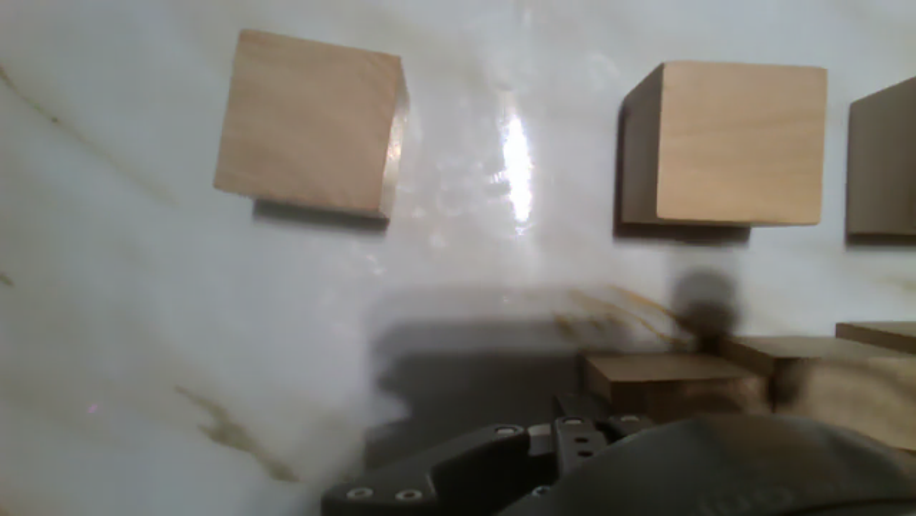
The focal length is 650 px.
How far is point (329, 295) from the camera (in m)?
0.24
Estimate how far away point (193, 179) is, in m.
0.24
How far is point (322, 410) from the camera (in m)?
0.25
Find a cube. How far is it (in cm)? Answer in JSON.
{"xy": [723, 119], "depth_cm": 19.7}
